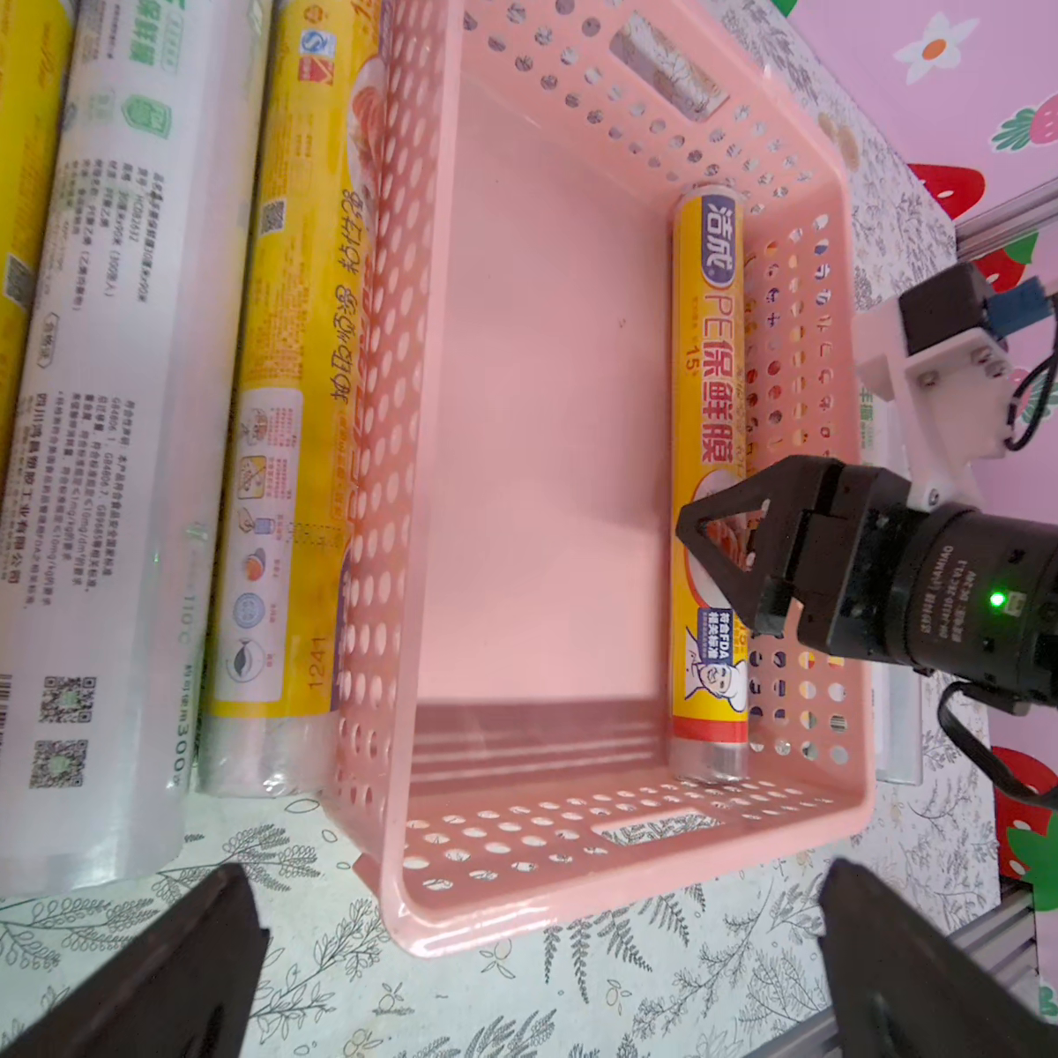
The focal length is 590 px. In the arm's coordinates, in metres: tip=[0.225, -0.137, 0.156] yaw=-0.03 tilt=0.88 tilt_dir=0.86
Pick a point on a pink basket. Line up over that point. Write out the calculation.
Pink basket: at (519, 817)
Spot straight below the gripper: (392, 801)
Error right in the image: about 0.072 m
Error up in the image: about -0.023 m
Image right, in the arm's axes = (cos(yaw), sin(yaw)) = (cos(-0.03), sin(-0.03)) = (1.000, -0.030)
Image up, in the arm's axes = (-sin(yaw), cos(yaw)) = (0.030, 1.000)
Move = error right * image right + error up * image up = 0.072 * (1.000, -0.030) + (-0.023) * (0.030, 1.000) = (0.071, -0.025) m
New position = tip + move = (0.225, -0.137) + (0.071, -0.025) = (0.296, -0.162) m
Length of the move = sqrt(0.071^2 + (-0.025)^2) = 0.075 m
Lined up already (within 0.02 m)? 0.075 >= 0.02, so no
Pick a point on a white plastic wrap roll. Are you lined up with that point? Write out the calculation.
White plastic wrap roll: at (78, 740)
Spot straight below the gripper: (392, 801)
Error right in the image: about -0.063 m
Error up in the image: about 0.015 m
Image right, in the arm's axes = (cos(yaw), sin(yaw)) = (cos(-0.03), sin(-0.03)) = (1.000, -0.030)
Image up, in the arm's axes = (-sin(yaw), cos(yaw)) = (0.030, 1.000)
Move = error right * image right + error up * image up = -0.063 * (1.000, -0.030) + 0.015 * (0.030, 1.000) = (-0.063, 0.017) m
New position = tip + move = (0.225, -0.137) + (-0.063, 0.017) = (0.162, -0.120) m
Length of the move = sqrt((-0.063)^2 + 0.017^2) = 0.065 m
Lined up (within 0.02 m)? 0.065 >= 0.02, so no
